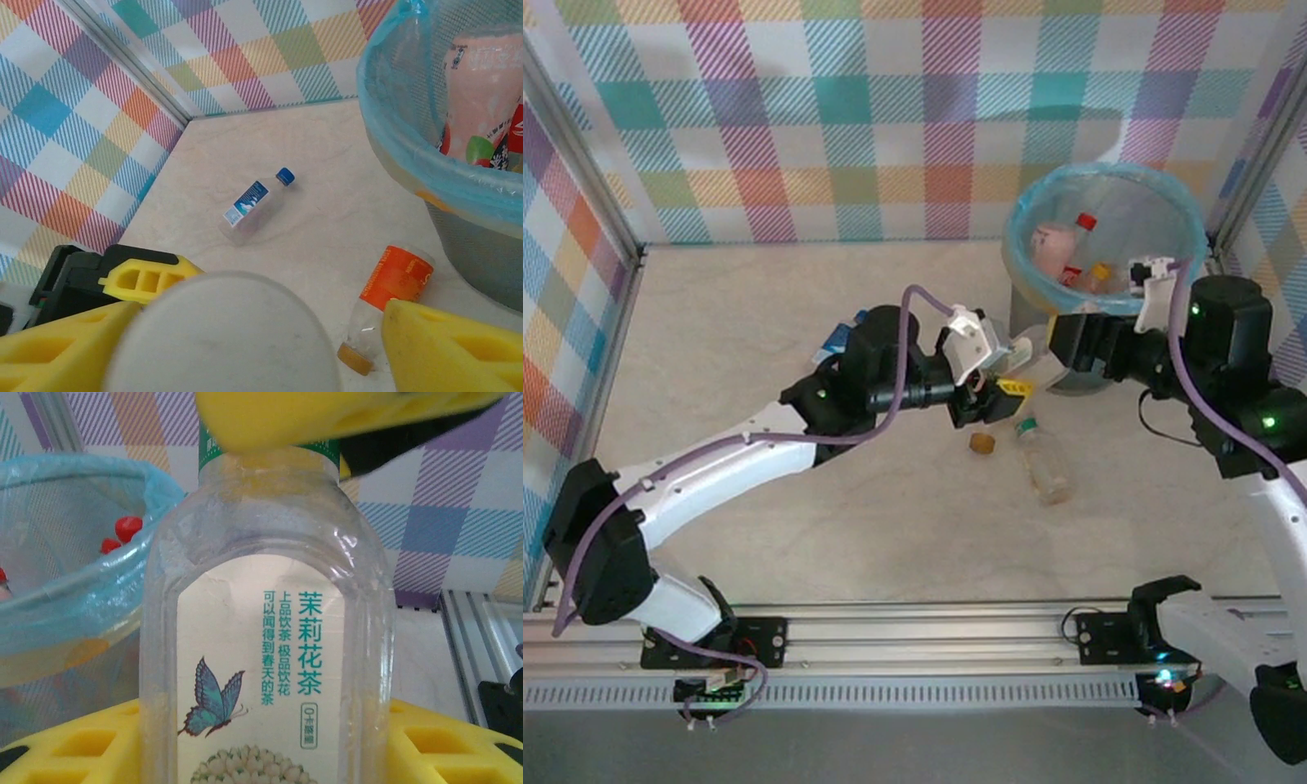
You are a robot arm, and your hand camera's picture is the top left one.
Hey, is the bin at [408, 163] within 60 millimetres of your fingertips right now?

no

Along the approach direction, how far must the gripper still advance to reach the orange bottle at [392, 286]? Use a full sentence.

Along the gripper's pointing direction, the orange bottle at [392, 286] lies ahead of the fingertips by 216 millimetres.

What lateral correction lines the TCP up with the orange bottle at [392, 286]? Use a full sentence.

Relative to the jaws, the side-to-side position of the orange bottle at [392, 286] is 152 millimetres right.

